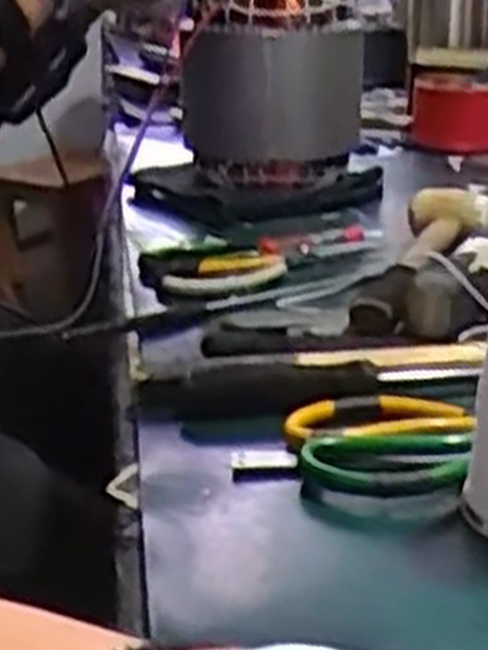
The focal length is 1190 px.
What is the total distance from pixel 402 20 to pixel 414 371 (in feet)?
3.51

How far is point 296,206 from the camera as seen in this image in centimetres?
99.6

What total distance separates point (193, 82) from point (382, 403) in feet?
1.64

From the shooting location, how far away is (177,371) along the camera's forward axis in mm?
646

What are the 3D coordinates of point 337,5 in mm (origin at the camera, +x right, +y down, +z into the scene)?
(76, -255, 998)

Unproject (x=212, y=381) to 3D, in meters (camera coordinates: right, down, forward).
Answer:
(-0.017, 0.030, 0.633)

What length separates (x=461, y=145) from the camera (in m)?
1.24

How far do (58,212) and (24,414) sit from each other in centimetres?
124.8

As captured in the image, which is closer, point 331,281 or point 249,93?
point 331,281

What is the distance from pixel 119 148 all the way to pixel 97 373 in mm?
287

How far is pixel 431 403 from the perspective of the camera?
0.61 metres

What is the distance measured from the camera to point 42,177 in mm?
2334

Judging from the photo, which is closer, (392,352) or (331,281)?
(392,352)

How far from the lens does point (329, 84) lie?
40.87 inches

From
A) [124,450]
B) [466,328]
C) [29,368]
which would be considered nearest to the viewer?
[124,450]

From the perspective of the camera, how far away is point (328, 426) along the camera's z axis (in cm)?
58.8

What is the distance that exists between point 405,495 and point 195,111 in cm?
58.6

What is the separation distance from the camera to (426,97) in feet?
4.08

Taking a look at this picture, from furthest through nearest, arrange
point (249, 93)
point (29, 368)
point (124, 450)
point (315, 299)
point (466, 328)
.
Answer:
point (29, 368) → point (249, 93) → point (315, 299) → point (466, 328) → point (124, 450)

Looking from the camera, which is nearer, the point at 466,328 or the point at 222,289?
the point at 466,328

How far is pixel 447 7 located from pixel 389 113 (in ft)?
0.67

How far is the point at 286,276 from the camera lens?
850 millimetres

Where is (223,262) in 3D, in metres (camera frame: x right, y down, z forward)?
(-0.014, -0.044, 0.867)
